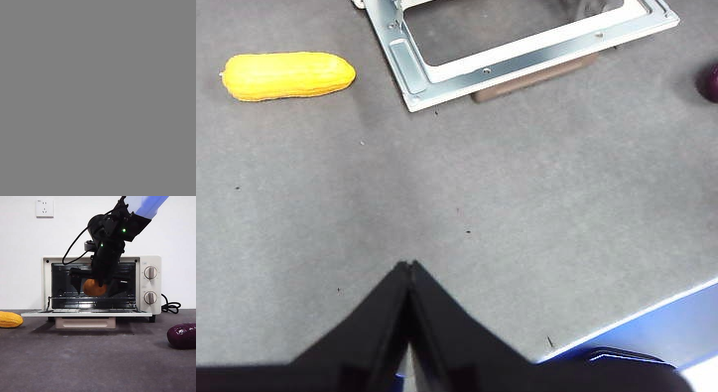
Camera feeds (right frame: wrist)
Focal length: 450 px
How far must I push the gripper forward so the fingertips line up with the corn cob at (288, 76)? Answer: Around 36.8 cm.
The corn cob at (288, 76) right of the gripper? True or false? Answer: False.
